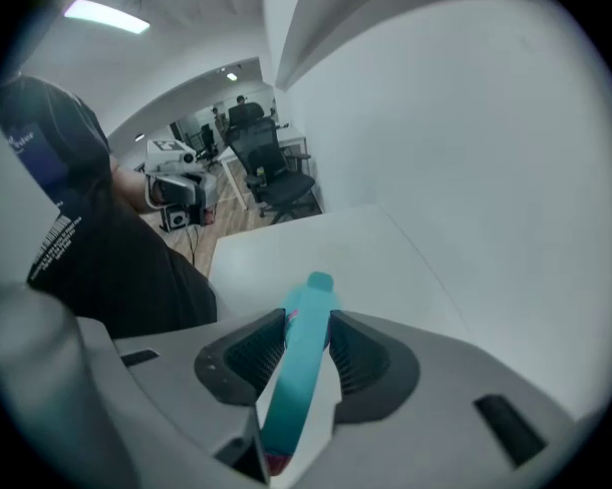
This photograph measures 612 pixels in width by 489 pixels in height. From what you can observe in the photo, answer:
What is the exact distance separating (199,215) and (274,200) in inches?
39.65

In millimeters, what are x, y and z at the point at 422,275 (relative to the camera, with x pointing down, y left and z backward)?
(79, -291, -321)

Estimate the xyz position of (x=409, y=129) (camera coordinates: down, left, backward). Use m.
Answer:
(-0.276, -0.253, -0.266)

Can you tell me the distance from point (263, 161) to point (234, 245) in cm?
114.4

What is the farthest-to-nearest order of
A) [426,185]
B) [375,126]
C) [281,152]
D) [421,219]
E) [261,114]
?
1. [281,152]
2. [261,114]
3. [375,126]
4. [421,219]
5. [426,185]

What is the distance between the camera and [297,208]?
1728 millimetres

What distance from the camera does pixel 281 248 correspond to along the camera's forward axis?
44.4 centimetres

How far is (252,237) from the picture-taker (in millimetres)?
488

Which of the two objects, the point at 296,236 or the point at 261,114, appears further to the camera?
the point at 261,114

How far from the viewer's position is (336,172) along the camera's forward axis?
857 mm

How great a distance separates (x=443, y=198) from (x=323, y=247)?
318mm

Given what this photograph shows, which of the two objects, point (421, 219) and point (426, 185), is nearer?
point (426, 185)

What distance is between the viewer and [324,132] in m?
0.85

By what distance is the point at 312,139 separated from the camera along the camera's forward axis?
1.19 metres

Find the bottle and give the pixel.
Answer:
(300, 357)

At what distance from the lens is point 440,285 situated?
0.29 meters

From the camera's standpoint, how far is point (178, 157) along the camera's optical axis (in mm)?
182

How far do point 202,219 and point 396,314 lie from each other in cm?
42.8
